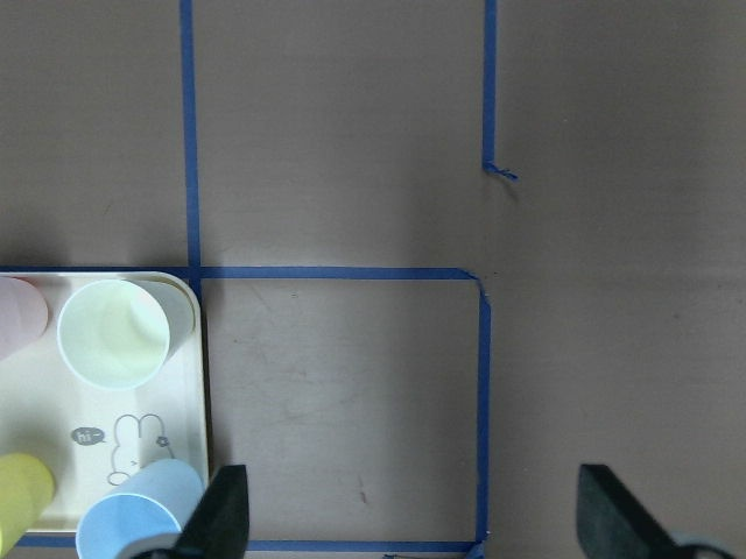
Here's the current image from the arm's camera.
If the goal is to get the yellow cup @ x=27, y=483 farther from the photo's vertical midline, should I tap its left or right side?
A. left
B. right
B.
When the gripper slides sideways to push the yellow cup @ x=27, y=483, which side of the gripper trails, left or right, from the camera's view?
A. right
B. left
A.
